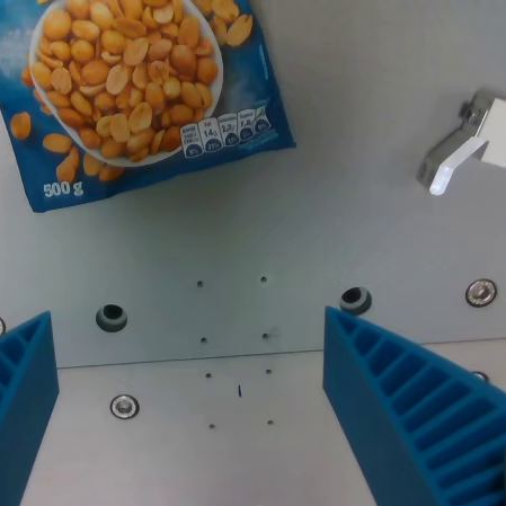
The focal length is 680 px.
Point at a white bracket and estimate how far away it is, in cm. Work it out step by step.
Position in the image: (472, 141)
Opposite edges: (452, 130), (502, 167)
Apparent span = sqrt((502 - 452)^2 + (167 - 130)^2) = 62 px
Real span: about 2.8 cm
Depth = focal length * real span / apparent span = 680 * 2.8 / 62 = 30.7 cm
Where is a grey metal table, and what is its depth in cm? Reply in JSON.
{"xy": [361, 202], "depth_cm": 33.4}
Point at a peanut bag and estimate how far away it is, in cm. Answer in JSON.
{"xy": [129, 90], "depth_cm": 29.6}
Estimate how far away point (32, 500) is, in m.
0.408
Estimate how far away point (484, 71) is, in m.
0.308
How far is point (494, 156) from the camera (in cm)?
30.5
